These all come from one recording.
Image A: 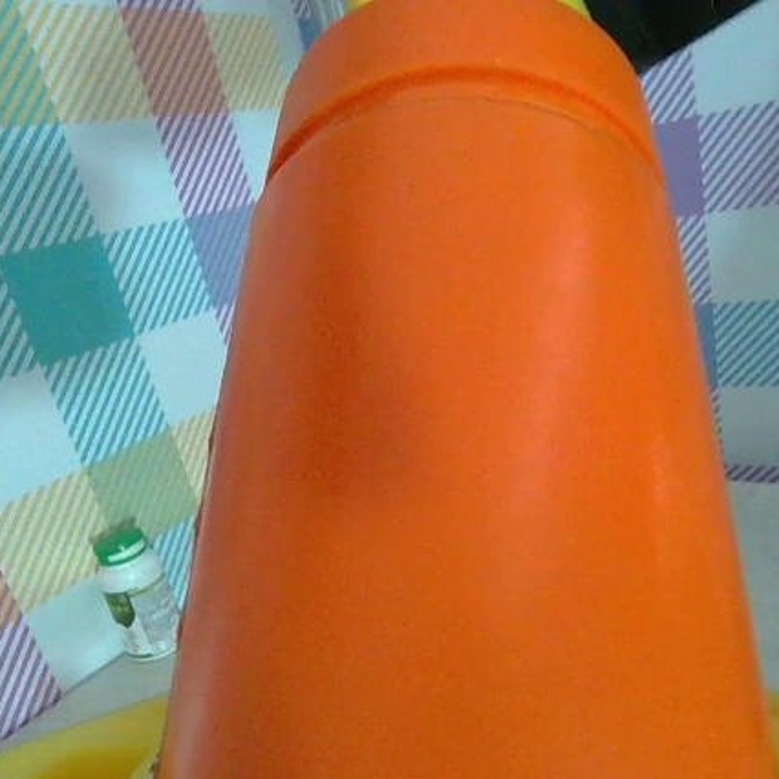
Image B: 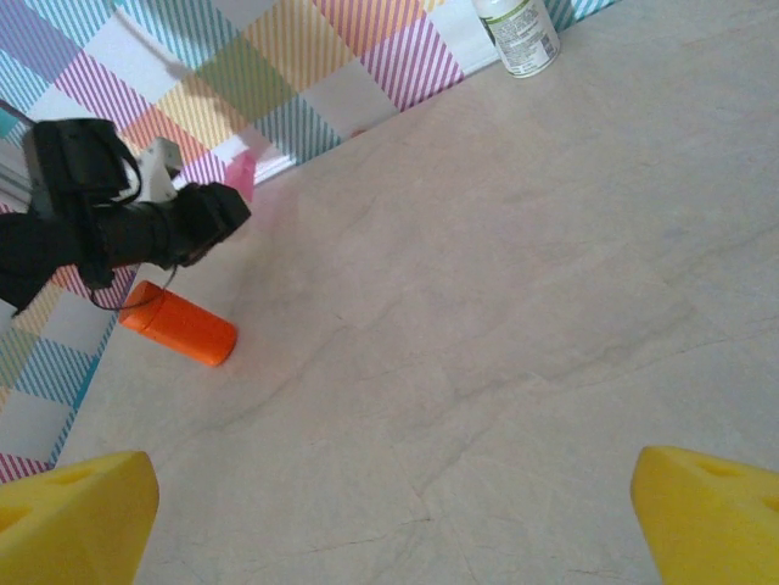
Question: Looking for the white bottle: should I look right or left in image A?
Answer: left

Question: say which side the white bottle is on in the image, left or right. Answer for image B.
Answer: right

